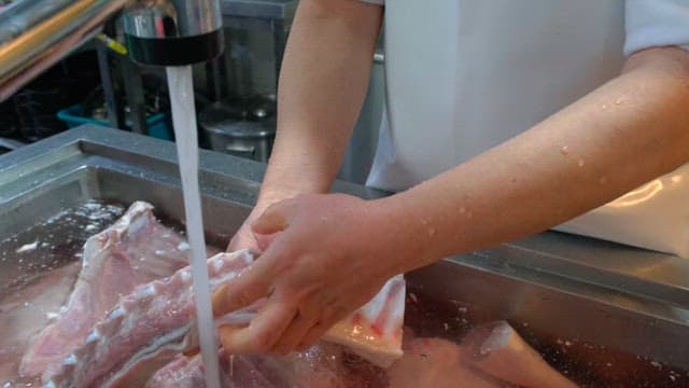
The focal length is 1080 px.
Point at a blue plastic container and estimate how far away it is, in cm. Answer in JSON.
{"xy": [152, 123], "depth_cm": 326.9}
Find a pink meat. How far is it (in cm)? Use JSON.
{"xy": [107, 281], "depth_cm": 149.2}
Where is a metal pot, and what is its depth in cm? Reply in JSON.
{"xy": [240, 127], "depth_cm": 297.5}
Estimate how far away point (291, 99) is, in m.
1.554
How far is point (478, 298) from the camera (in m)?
1.410
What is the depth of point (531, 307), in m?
1.378
